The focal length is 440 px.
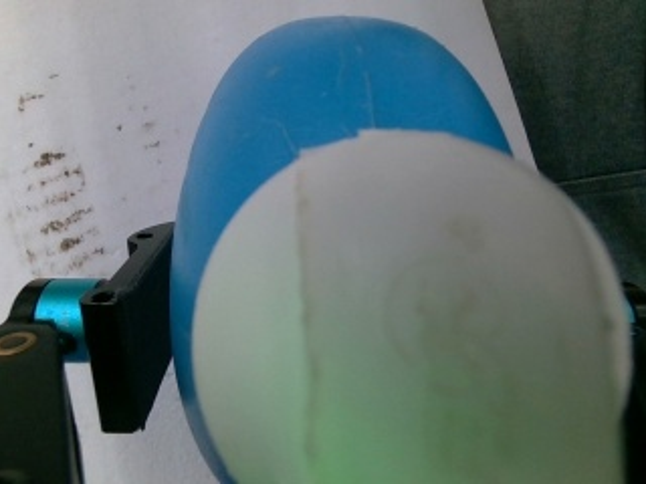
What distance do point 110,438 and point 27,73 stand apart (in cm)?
19.2

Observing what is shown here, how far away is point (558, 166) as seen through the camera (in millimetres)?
314

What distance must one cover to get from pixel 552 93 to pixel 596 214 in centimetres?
8.7

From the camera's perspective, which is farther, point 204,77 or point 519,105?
point 519,105

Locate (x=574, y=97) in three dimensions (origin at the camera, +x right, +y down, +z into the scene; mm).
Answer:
(164, -95, 302)

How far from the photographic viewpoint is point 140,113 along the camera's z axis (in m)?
0.217

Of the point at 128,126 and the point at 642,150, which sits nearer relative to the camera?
the point at 128,126

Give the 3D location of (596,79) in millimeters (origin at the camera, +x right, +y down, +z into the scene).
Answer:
(175, -105, 298)

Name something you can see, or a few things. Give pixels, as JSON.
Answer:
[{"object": "white cap", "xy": [420, 325]}, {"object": "blue bottle", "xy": [309, 91]}]

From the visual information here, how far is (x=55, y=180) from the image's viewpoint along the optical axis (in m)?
0.213

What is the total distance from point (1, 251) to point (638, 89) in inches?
15.09

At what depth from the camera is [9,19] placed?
8.41 inches

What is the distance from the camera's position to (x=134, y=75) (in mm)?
218

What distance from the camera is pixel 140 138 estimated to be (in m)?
0.217

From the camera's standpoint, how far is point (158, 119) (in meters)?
0.218

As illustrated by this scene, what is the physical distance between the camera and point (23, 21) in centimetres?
21.4

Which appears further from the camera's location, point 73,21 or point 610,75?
point 610,75

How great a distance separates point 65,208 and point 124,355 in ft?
0.540
